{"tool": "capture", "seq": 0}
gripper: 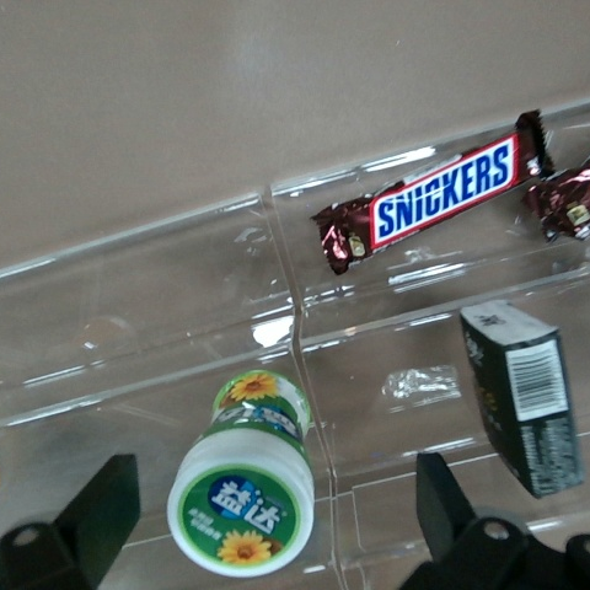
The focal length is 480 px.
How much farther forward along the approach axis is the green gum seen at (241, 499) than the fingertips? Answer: 1.6 cm
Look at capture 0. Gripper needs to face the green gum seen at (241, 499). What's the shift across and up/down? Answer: 1.6 cm to the left, 2.4 cm down
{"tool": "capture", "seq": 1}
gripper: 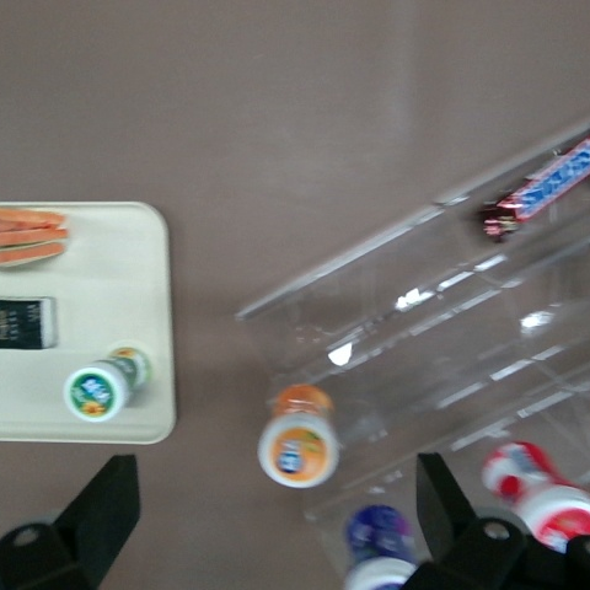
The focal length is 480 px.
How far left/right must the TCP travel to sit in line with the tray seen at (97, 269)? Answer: 22.3 cm to the left
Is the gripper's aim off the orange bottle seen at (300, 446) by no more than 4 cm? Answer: no
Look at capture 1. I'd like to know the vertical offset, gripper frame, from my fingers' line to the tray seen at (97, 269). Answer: 3.5 cm up
